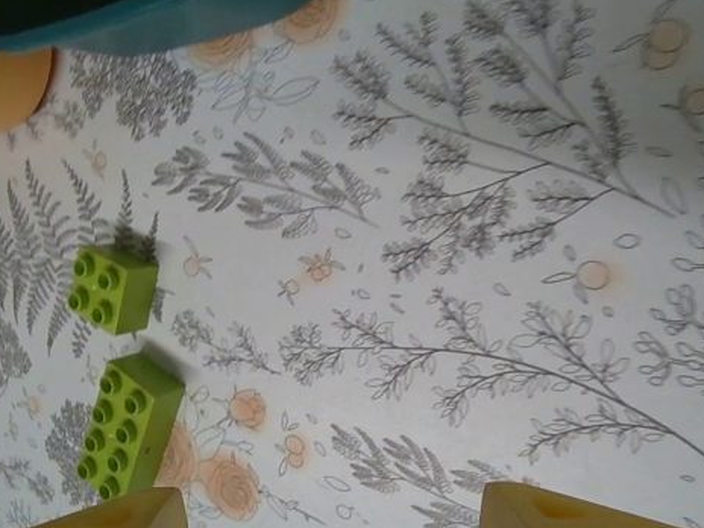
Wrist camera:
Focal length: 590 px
Suppose the square brick near 113,289 was the goal and the gripper had been traveling to the right as the camera sees it. Has it stopped short or overshot?
A: overshot
B: stopped short
Answer: A
Pulling the square brick near 113,289 toward the side edge of the photo it's closest to: right or left?
A: left
B: right
Answer: A
If the photo is cropped starting at the upper edge, would the square brick near 113,289 be removed before the long brick near 132,421?
A: no
B: yes
Answer: B
With x increasing rightward, is the step dx from the long brick near 132,421 to the image centre positive?
A: no
B: yes
Answer: B
A puck slides from the long brick near 132,421 horizontally toward the left border of the image. Will it go over the image's central vertical line?
A: yes
B: no
Answer: B
